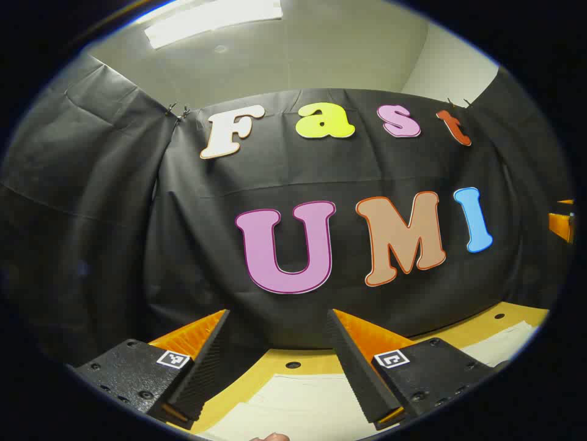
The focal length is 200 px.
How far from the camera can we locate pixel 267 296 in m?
0.575

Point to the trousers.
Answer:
[295,408]

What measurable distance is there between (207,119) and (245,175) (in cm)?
42.7

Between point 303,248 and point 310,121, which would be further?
point 310,121

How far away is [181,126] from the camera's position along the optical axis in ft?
2.340

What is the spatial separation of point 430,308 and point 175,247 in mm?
959

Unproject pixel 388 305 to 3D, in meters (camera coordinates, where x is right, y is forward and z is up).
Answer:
(0.325, 0.547, -0.320)

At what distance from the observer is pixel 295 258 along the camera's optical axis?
58.5cm

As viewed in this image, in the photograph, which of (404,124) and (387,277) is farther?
(404,124)

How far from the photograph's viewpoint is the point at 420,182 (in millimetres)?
608

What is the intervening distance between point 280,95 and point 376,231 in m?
0.800

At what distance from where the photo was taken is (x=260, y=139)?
2.269 feet

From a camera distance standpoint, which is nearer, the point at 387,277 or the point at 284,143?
the point at 387,277

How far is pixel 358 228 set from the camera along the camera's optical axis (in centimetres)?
58.3

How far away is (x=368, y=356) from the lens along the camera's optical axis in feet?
0.232

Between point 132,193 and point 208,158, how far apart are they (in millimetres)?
337

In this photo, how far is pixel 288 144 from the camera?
0.677 m

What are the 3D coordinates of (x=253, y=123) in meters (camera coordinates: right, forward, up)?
(-0.162, 0.714, 0.461)
